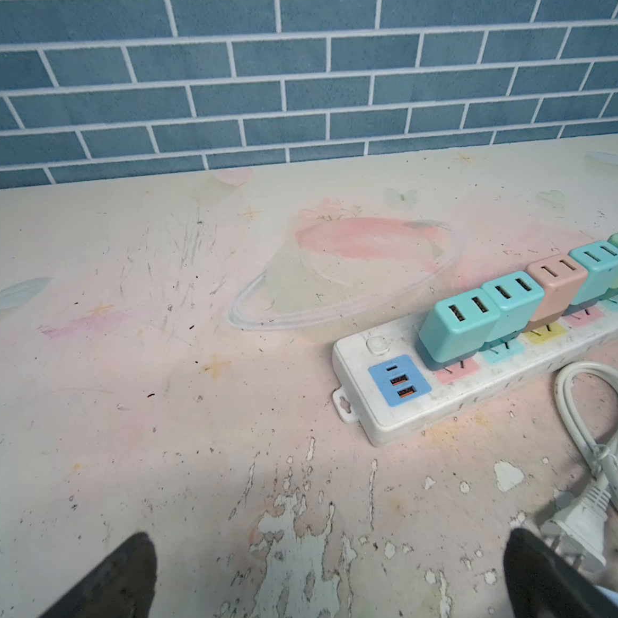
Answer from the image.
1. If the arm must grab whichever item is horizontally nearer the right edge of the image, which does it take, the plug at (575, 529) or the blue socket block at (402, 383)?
the plug
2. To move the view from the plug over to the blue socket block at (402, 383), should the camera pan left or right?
left
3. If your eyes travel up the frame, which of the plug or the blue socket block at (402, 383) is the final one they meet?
the blue socket block
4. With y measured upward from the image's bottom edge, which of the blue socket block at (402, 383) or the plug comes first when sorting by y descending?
the blue socket block
